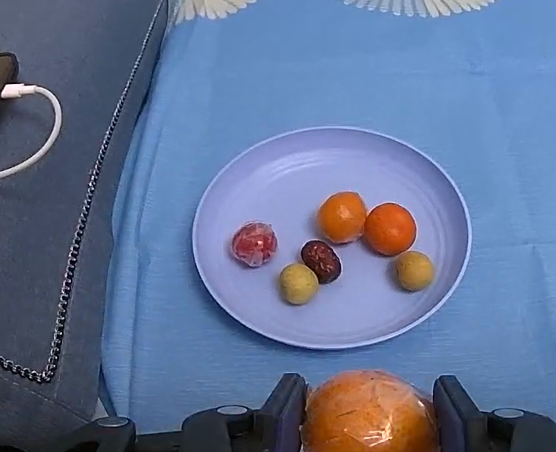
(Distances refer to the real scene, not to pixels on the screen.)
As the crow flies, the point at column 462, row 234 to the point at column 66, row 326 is 11.1 inches.
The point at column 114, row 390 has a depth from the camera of 13.4 inches.
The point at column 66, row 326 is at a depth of 13.2 inches.
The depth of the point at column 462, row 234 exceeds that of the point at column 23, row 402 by 4.1 inches.
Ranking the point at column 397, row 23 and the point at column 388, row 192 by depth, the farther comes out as the point at column 397, row 23.
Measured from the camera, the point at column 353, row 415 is 4.7 inches away.
